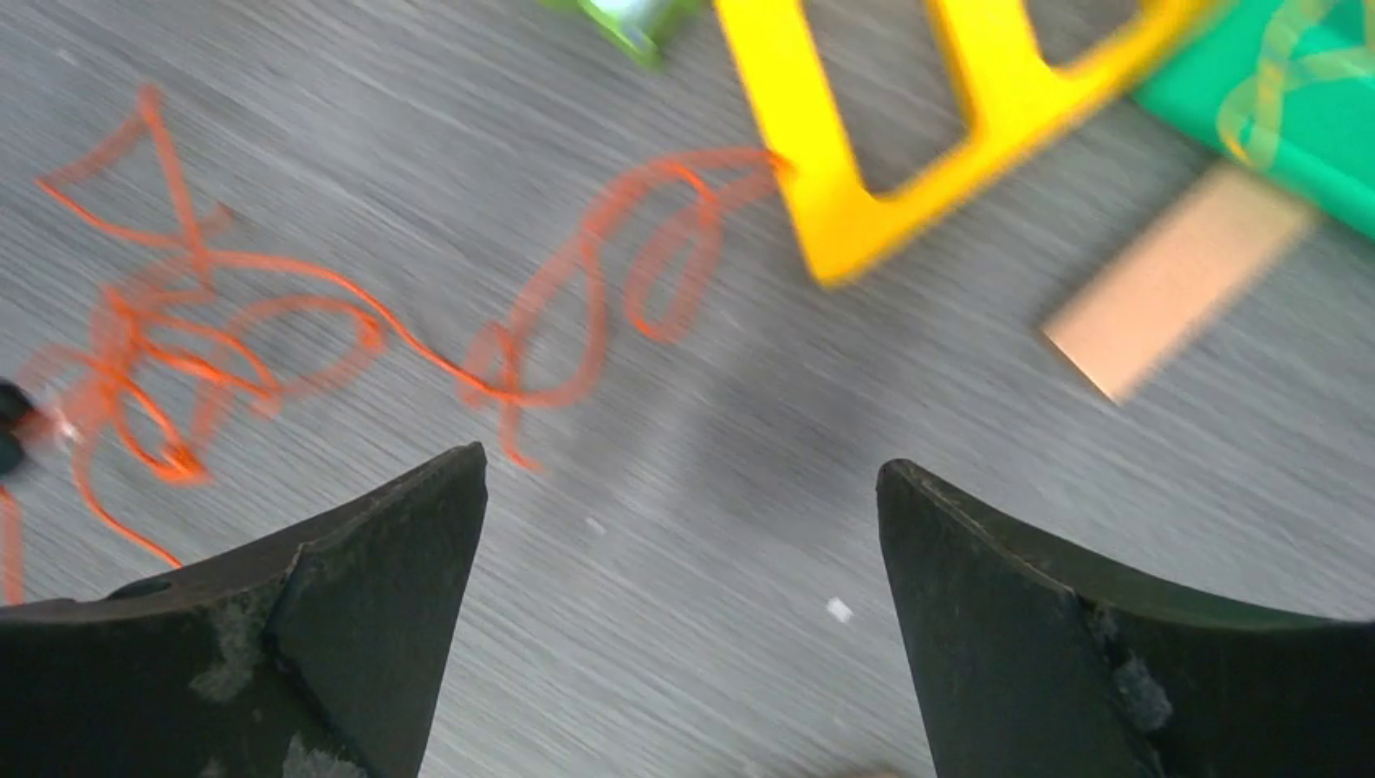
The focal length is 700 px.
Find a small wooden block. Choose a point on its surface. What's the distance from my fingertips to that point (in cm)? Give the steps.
Where the fingertips would meet: at (677, 470), depth ≈ 14.9 cm
Small wooden block: at (1225, 234), depth ≈ 18.0 cm
Forward = object depth − fingertip depth = 18.0 − 14.9 = 3.1 cm
Right of the fingertips ≈ 14.2 cm
Down from the fingertips ≈ -5.8 cm
Straight-line distance = √(forward² + right² + down²) = √(3.1² + 14.2² + (-5.8)²) = 15.6 cm
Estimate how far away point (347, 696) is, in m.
0.092
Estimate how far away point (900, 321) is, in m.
0.206
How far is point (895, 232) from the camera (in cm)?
18.9
